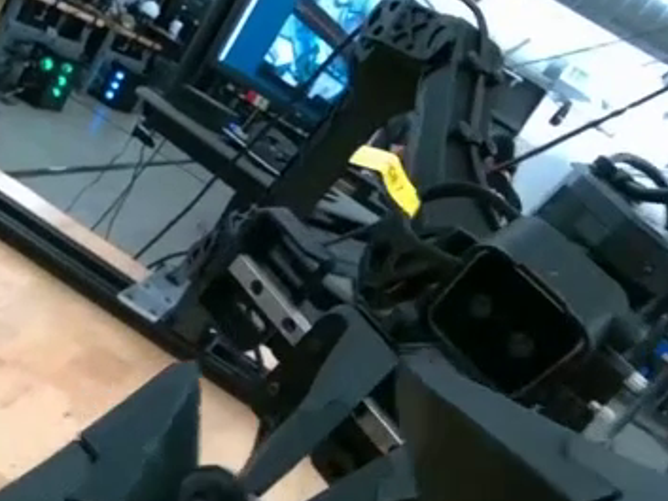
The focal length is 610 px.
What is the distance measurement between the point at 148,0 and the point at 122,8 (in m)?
0.258

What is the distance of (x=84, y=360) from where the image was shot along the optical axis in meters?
0.529

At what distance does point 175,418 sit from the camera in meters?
0.079

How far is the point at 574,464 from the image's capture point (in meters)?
0.070

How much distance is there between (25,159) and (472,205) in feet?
11.962

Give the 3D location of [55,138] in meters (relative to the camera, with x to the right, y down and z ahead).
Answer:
(-1.996, -0.808, 4.179)

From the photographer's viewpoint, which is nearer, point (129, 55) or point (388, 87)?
point (388, 87)

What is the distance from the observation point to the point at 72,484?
0.194 feet

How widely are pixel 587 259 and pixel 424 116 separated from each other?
0.198 m

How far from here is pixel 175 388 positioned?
8.8 cm

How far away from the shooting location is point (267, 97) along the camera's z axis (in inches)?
53.27

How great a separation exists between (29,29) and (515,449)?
522.0cm

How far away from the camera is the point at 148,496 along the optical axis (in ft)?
0.220

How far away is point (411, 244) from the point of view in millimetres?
314

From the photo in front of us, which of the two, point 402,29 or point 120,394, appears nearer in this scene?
point 402,29

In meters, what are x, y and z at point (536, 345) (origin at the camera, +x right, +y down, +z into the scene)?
(0.066, 0.032, 0.215)

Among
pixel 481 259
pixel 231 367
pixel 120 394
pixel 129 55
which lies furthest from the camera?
pixel 129 55

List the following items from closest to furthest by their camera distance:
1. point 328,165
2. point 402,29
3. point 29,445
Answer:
point 29,445 < point 402,29 < point 328,165

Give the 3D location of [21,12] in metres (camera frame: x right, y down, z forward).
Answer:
(-2.300, -1.771, 4.268)

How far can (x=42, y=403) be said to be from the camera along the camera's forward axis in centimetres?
44.2

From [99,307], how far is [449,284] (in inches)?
19.75

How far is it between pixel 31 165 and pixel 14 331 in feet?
10.901

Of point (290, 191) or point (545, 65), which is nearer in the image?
point (290, 191)
